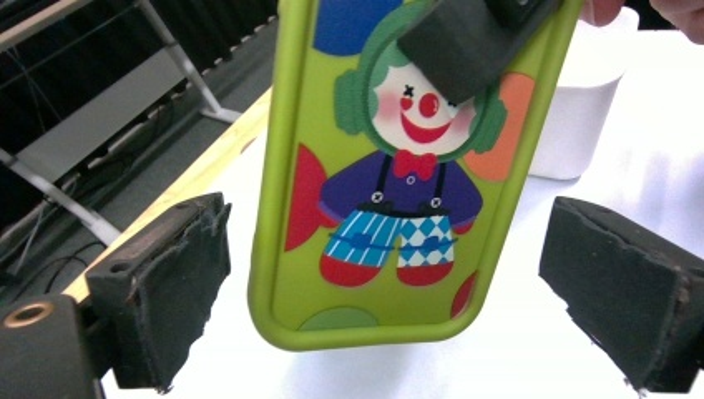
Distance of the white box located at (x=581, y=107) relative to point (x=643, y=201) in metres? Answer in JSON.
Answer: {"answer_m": 0.093}
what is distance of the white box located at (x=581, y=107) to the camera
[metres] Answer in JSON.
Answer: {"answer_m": 0.227}
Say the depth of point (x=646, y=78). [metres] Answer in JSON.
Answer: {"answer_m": 0.330}
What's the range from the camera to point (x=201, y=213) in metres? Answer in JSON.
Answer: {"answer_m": 0.096}
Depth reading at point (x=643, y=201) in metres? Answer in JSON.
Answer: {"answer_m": 0.257}
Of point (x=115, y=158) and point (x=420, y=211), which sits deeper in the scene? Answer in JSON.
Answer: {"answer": "point (x=115, y=158)"}
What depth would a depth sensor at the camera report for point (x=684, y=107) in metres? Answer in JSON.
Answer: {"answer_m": 0.299}
